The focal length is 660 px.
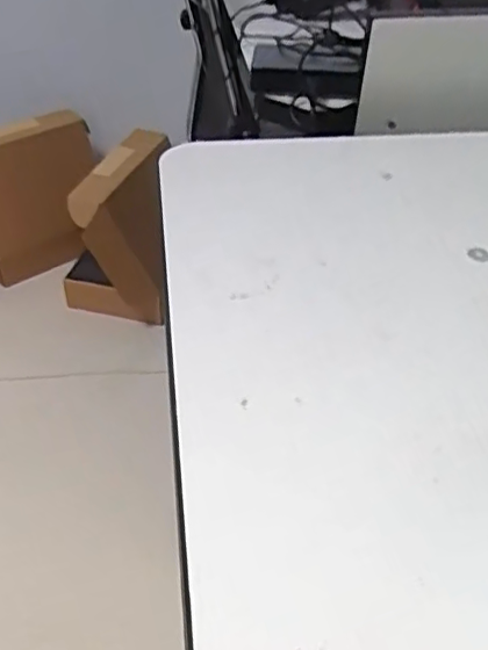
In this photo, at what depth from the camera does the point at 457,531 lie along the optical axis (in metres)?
0.32

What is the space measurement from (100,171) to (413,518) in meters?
1.30

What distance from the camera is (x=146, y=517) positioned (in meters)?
1.64

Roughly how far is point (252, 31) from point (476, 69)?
0.33 m

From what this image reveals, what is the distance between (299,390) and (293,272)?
11.5 centimetres

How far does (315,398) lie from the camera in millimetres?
376

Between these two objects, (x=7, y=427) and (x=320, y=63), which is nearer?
(x=320, y=63)

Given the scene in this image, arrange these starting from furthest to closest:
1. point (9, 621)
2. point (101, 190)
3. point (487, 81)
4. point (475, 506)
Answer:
1. point (9, 621)
2. point (101, 190)
3. point (487, 81)
4. point (475, 506)

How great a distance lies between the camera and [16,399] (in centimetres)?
143.0

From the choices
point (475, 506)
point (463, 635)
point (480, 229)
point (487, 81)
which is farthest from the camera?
point (487, 81)

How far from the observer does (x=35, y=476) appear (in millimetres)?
1559

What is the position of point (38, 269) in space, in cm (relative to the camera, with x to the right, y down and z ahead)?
(-54.1, -14.0, 172.3)

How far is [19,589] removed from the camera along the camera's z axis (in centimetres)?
165.2

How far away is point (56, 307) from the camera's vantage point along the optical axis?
1572mm

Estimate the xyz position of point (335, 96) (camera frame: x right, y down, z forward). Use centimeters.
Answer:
(8.9, -22.4, 70.5)

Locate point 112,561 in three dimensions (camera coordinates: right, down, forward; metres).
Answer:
(-0.351, 0.630, 1.660)

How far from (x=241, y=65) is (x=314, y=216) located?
1.333 feet

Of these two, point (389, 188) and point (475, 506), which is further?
point (389, 188)

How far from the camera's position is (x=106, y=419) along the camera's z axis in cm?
151.1

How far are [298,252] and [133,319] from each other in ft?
3.61

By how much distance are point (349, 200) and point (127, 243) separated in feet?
3.16

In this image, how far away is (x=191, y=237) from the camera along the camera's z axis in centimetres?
48.9

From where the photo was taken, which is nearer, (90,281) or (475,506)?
(475,506)
